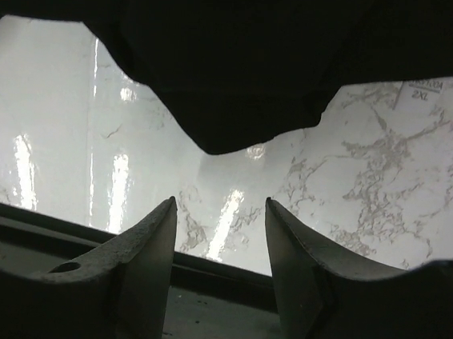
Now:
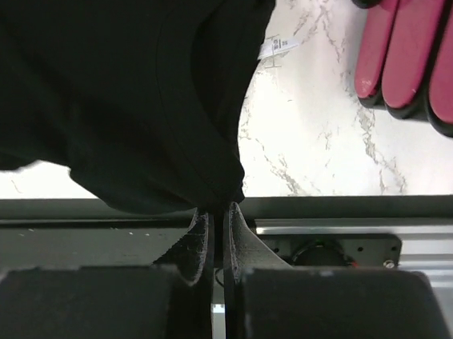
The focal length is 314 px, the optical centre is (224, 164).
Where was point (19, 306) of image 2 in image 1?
on the gripper
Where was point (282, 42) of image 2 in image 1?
out of view
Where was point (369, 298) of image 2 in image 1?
on the gripper
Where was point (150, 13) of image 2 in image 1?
out of view
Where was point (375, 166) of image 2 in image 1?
out of view
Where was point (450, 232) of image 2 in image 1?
out of view
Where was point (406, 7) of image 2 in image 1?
out of view
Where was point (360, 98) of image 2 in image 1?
out of view
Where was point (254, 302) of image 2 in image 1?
on the gripper
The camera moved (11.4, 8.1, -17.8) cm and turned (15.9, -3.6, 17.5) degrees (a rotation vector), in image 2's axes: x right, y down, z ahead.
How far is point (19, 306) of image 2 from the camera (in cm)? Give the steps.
Same point in image 1: it moves with the camera, so can't triangulate
Estimated depth ≈ 3.1 cm
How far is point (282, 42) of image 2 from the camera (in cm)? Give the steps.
Same point in image 1: out of view, so can't triangulate
Estimated depth ≈ 30.9 cm
